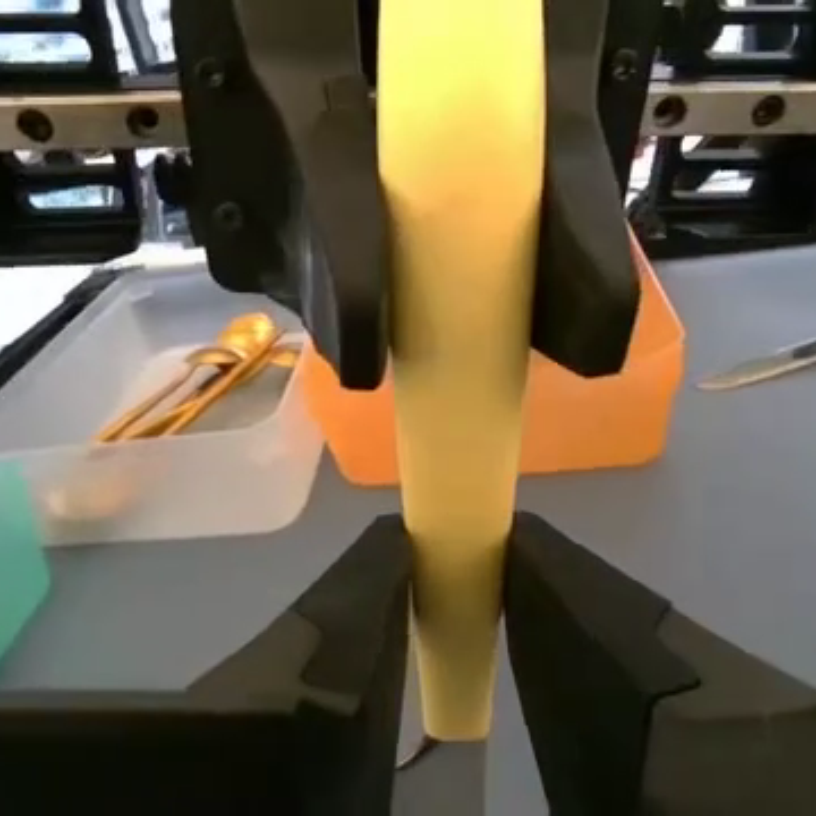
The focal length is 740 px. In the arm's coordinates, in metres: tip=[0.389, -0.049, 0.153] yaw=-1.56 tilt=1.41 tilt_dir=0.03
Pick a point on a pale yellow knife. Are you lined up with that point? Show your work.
Pale yellow knife: at (449, 341)
Going straight down, the gripper lands at: (450, 543)
Gap right in the image ≈ 0.003 m
Gap up in the image ≈ -0.013 m (as if seen from straight overhead; perspective puts the point's pixel above the landing spot)
Image right, in the arm's axes = (cos(yaw), sin(yaw)) = (cos(-1.56), sin(-1.56)) = (0.011, -1.000)
Image up, in the arm's axes = (-sin(yaw), cos(yaw)) = (1.000, 0.011)
Move = gap right · image right + gap up · image up = 0.003 · (0.011, -1.000) + (-0.013) · (1.000, 0.011) = (-0.013, -0.003) m
New position = tip + move = (0.389, -0.049) + (-0.013, -0.003) = (0.376, -0.052) m
Length of the move = √((-0.013)² + (-0.003)²) = 0.013 m
Lined up (within 0.02 m)? 0.013 < 0.02, so yes
